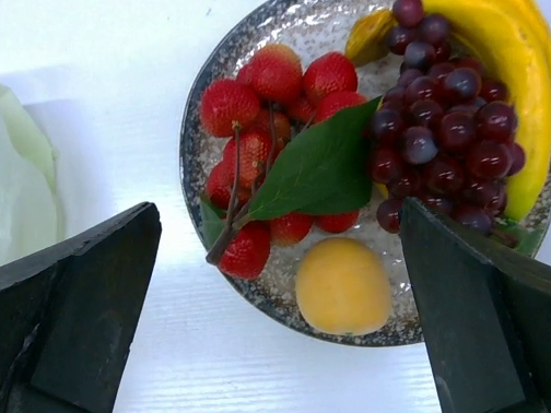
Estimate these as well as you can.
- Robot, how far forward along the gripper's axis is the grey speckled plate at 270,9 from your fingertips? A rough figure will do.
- 0.23 m
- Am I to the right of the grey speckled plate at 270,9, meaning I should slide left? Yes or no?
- yes
